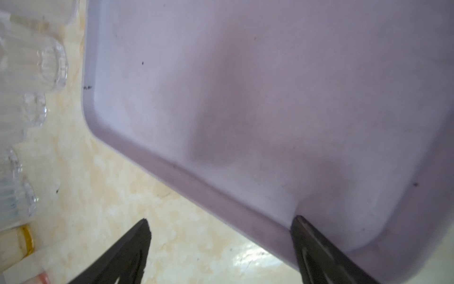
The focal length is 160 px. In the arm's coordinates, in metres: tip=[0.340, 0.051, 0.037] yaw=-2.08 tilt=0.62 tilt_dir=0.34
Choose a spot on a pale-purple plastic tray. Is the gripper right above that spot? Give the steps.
Pale-purple plastic tray: pixel (282, 107)
Spot straight below the gripper: (233, 208)
Offset right in the image ≈ 0.031 m
Offset up in the image ≈ 0.065 m
Image right, in the arm's axes = (cos(yaw), sin(yaw)) = (cos(-2.08), sin(-2.08)) = (-0.487, -0.873)
Image up, in the arm's axes = (-sin(yaw), cos(yaw)) = (0.873, -0.487)
Move = offset right · image right + offset up · image up = 0.031 · (-0.487, -0.873) + 0.065 · (0.873, -0.487) = (0.042, -0.059) m
Goal = tip + move = (0.340, 0.051) + (0.042, -0.059) = (0.382, -0.008) m
Distance to move = √(0.042² + (-0.059)²) = 0.072 m
Lined up (within 0.02 m)? 0.072 ≥ 0.02, so no
